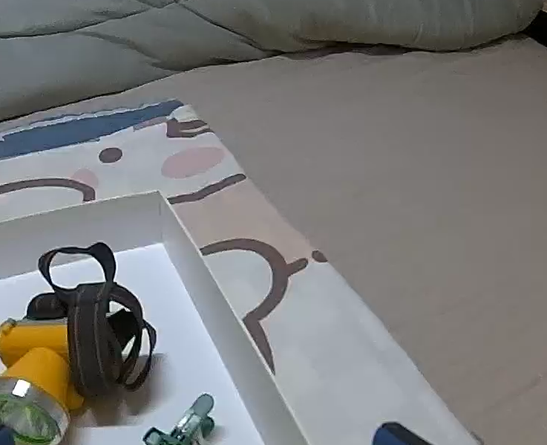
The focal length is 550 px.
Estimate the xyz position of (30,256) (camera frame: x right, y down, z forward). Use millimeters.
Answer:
(-194, 25, 415)

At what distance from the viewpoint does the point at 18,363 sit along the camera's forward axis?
285 millimetres

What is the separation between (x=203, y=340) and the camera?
37.5 cm

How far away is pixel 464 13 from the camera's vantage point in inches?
37.82

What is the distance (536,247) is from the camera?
0.506 m

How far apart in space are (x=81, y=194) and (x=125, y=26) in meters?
0.343

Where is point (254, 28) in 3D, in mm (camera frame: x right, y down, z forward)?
(-22, -303, 830)

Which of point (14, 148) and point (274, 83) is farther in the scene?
point (274, 83)

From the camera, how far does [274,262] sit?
1.377 ft

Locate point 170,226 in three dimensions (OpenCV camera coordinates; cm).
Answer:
(-8.0, 0.3, 42.8)

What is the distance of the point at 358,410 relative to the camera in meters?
0.316

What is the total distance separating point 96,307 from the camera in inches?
11.64

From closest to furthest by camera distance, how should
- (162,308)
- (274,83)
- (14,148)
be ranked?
(162,308) < (14,148) < (274,83)

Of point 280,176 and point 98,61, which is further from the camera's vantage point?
point 98,61

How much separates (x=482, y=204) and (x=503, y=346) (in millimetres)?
202

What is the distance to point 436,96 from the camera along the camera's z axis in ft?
2.597

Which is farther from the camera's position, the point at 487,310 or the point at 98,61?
the point at 98,61

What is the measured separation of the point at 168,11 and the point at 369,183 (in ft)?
1.354

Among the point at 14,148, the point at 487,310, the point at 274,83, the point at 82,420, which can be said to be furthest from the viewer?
the point at 274,83

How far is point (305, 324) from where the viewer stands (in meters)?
0.370

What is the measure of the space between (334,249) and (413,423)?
20.0 centimetres

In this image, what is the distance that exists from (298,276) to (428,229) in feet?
0.568

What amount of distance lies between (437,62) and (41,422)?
2.856 ft
